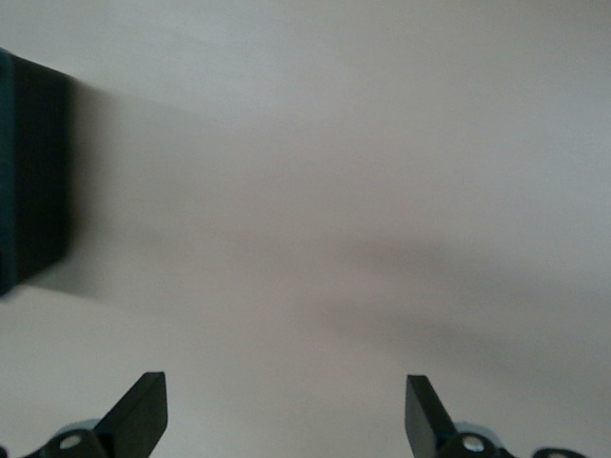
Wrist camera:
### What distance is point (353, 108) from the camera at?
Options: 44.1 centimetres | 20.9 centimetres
44.1 centimetres

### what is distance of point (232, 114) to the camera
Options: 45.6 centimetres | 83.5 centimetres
45.6 centimetres

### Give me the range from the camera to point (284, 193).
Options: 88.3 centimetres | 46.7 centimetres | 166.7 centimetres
46.7 centimetres

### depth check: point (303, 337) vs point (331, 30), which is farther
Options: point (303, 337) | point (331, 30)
point (303, 337)

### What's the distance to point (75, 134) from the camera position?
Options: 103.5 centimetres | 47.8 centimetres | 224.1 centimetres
47.8 centimetres

